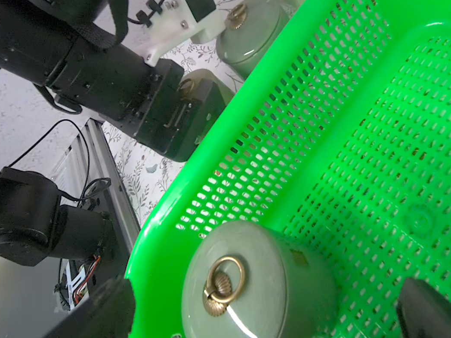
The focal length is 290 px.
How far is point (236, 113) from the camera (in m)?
0.230
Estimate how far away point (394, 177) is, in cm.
23.4
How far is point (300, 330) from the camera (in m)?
0.170
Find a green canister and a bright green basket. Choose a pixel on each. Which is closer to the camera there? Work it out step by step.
Green canister: pixel (259, 286), depth ≈ 16.2 cm
Bright green basket: pixel (448, 130), depth ≈ 22.6 cm
Comparison: 16.2 < 22.6
Closer: green canister
